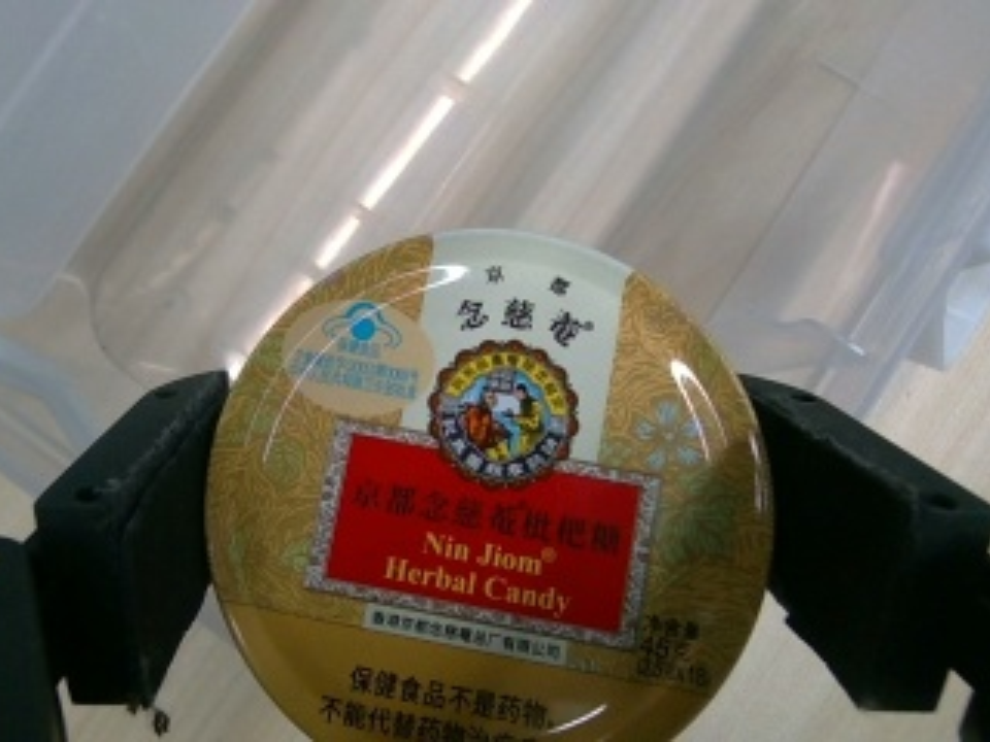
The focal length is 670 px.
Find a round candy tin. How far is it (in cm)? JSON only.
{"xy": [490, 490], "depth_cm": 7.7}
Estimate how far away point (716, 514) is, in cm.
7.7
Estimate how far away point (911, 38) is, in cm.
22.1
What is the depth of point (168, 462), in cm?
7.6
